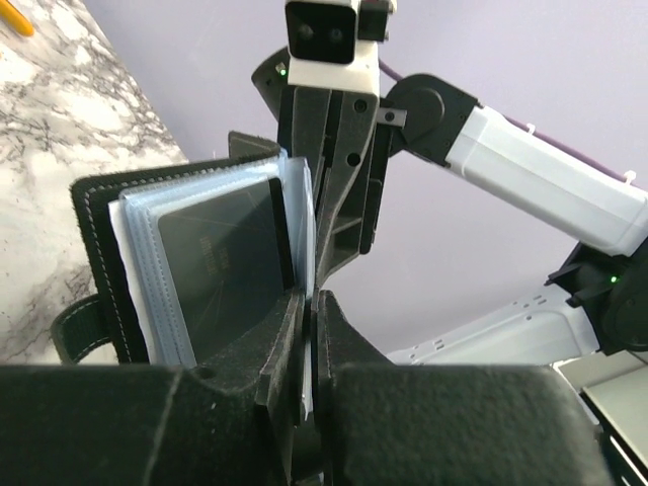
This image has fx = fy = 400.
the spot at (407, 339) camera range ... 747 millimetres.
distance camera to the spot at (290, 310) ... 115 millimetres.
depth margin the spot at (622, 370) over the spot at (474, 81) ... 2035 millimetres.
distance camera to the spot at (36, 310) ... 254 millimetres.
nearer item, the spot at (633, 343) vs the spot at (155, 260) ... The spot at (155, 260).
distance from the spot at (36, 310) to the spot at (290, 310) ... 227 millimetres.
